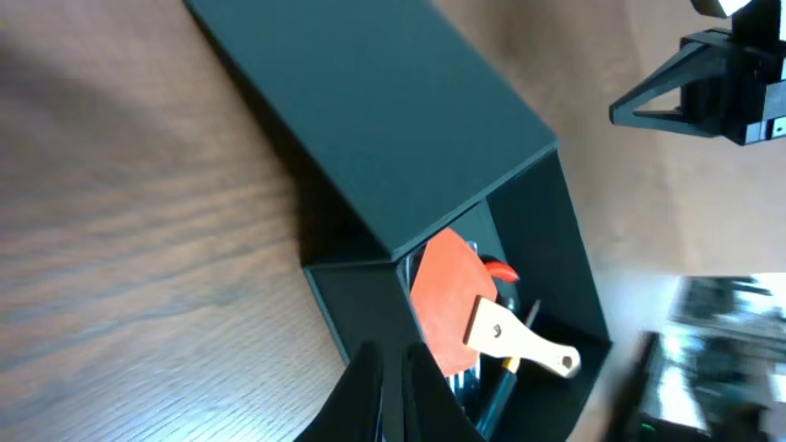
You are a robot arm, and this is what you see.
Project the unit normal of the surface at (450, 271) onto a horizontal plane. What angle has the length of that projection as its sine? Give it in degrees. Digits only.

9

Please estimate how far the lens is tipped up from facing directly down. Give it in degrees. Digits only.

43

